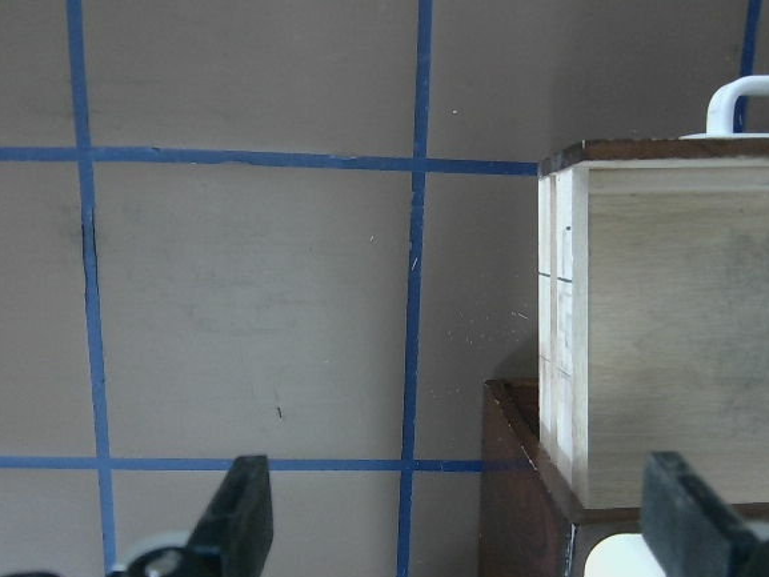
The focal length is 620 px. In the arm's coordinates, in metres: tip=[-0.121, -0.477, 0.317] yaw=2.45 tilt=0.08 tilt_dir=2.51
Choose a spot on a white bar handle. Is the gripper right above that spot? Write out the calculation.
White bar handle: at (752, 85)
Spot straight below the gripper: (402, 274)
Gap right in the picture ≈ 0.176 m
Gap up in the picture ≈ 0.116 m
Picture right, in the arm's axes = (cos(yaw), sin(yaw)) = (cos(2.45), sin(2.45)) = (-0.770, 0.638)
Picture up, in the arm's axes = (-sin(yaw), cos(yaw)) = (-0.638, -0.770)
Move = gap right · picture right + gap up · picture up = 0.176 · (-0.770, 0.638) + 0.116 · (-0.638, -0.770) = (-0.210, 0.023) m
New position = tip + move = (-0.121, -0.477) + (-0.210, 0.023) = (-0.331, -0.454) m
Length of the move = √((-0.210)² + 0.023²) = 0.211 m
Lined up (within 0.02 m)? 0.211 ≥ 0.02, so no
